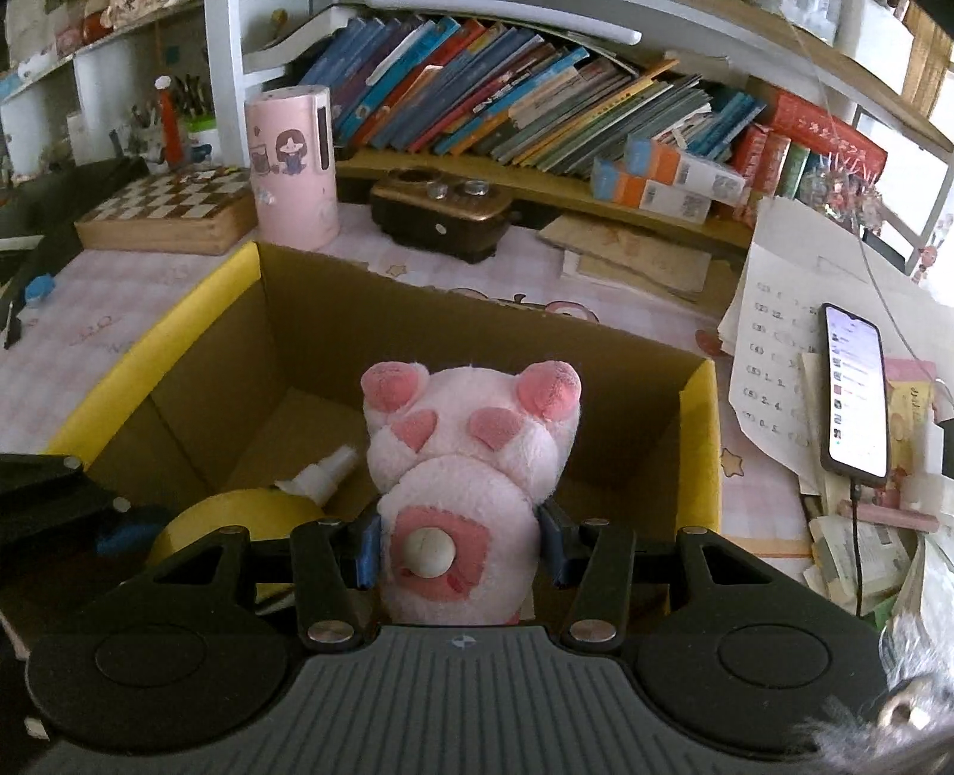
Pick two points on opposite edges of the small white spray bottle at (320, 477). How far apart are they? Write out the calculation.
True size ≈ 2.0 cm
Edge pixels: (313, 463), (331, 496)
Apparent size = √((331 - 313)² + (496 - 463)²) = 38 px
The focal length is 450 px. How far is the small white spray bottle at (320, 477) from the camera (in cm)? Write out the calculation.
Depth = focal length × true size / apparent size = 450 × 2.0 / 38 = 23.7 cm
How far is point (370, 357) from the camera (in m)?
0.239
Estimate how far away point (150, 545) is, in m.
0.114
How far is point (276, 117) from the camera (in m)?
0.304
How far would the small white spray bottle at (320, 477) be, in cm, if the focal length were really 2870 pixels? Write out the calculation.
Depth = focal length × true size / apparent size = 2870 × 2.0 / 38 = 151.1 cm
